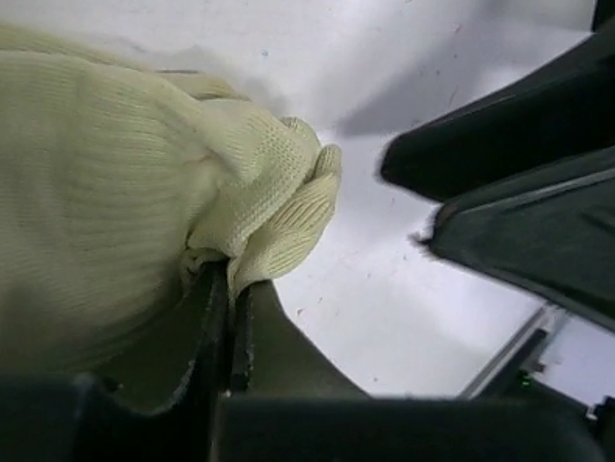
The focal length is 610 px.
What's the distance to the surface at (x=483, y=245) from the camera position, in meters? roughly 0.140 m
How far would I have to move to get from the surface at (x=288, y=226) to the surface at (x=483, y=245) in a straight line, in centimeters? roughly 4.4 cm
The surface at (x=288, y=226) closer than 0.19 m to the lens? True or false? true
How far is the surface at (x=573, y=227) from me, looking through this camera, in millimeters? roughly 142 mm
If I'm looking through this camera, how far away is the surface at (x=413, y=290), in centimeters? roughly 28.5 cm
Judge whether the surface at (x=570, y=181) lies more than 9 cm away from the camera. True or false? true
